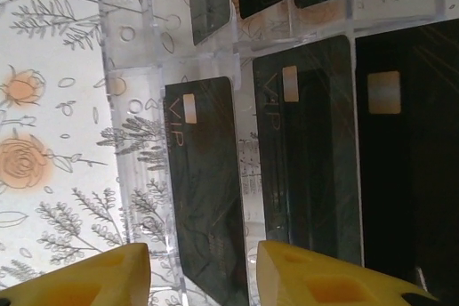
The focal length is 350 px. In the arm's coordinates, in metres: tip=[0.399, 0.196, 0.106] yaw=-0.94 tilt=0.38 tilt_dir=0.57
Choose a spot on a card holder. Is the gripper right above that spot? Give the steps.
Card holder: at (148, 188)
Where the gripper would land: (198, 184)
Gap right in the picture ≈ -0.026 m
Gap up in the picture ≈ -0.002 m
Picture right, in the arm's axes = (cos(yaw), sin(yaw)) = (cos(-0.94), sin(-0.94)) = (0.590, -0.808)
Picture up, in the arm's axes = (-sin(yaw), cos(yaw)) = (0.808, 0.590)
Move = gap right · picture right + gap up · picture up = -0.026 · (0.590, -0.808) + (-0.002) · (0.808, 0.590) = (-0.017, 0.020) m
New position = tip + move = (0.399, 0.196) + (-0.017, 0.020) = (0.382, 0.216) m
Length of the move = √((-0.017)² + 0.020²) = 0.026 m
Lined up (within 0.02 m)? 0.026 ≥ 0.02, so no
